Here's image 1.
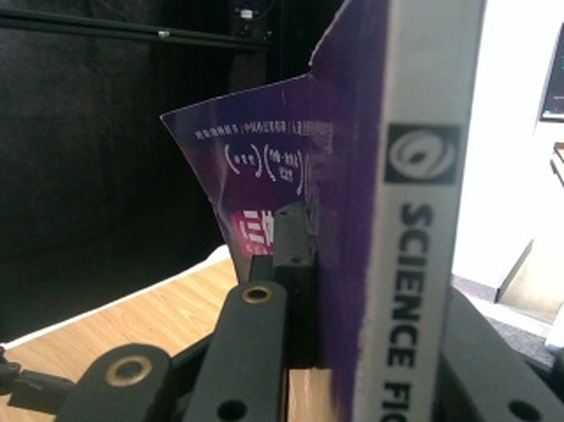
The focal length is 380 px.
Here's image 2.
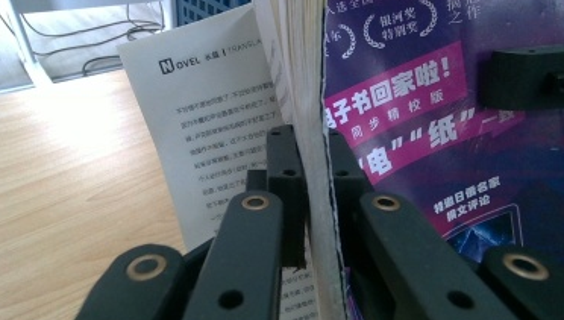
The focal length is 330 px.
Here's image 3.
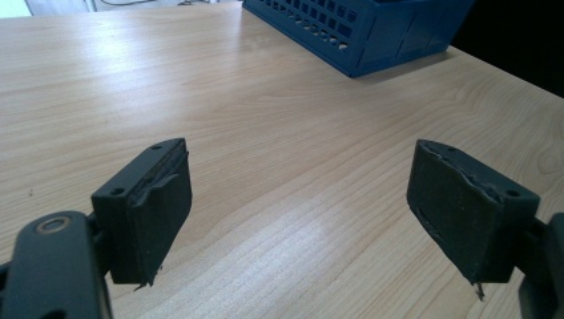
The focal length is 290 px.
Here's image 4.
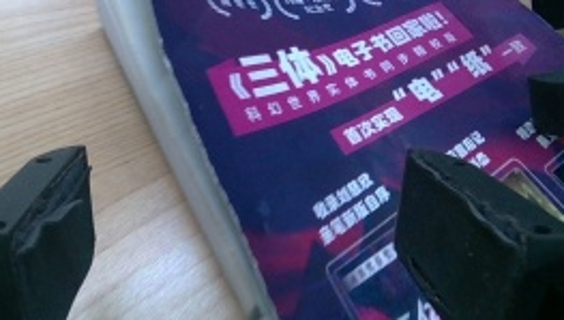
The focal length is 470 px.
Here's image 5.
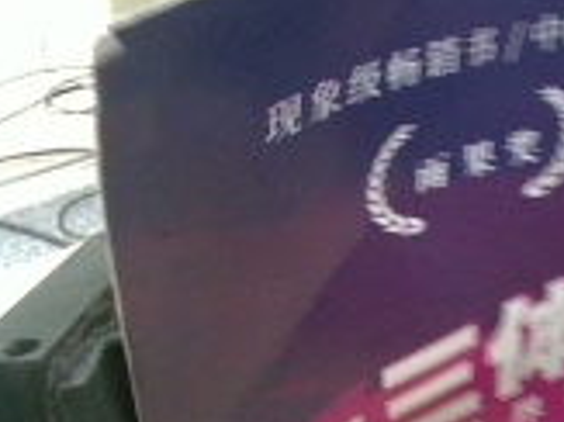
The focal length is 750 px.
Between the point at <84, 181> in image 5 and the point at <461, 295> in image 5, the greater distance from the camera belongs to the point at <84, 181> in image 5.
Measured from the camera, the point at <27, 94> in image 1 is 1.01 m away.
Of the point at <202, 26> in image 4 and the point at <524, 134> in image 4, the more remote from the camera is the point at <524, 134> in image 4.
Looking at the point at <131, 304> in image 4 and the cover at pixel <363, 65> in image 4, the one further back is the cover at pixel <363, 65> in image 4.
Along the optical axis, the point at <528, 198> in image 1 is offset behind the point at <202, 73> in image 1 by 0.40 m.
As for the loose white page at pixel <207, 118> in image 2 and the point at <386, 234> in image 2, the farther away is the loose white page at pixel <207, 118> in image 2.
